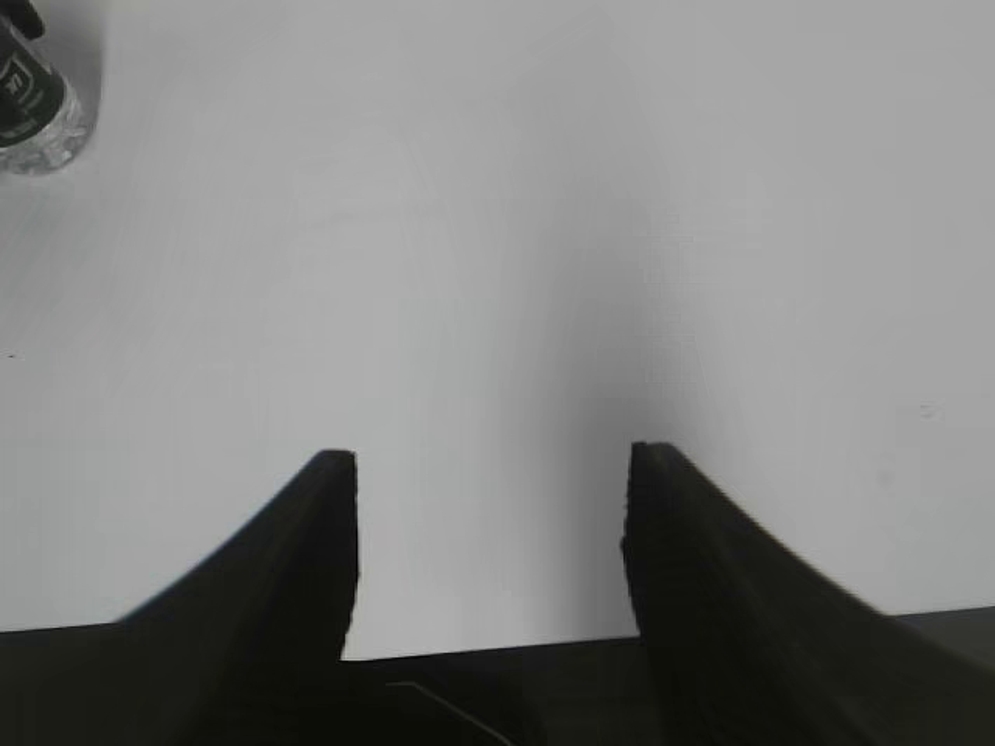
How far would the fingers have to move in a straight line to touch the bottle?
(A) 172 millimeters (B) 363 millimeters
(B)
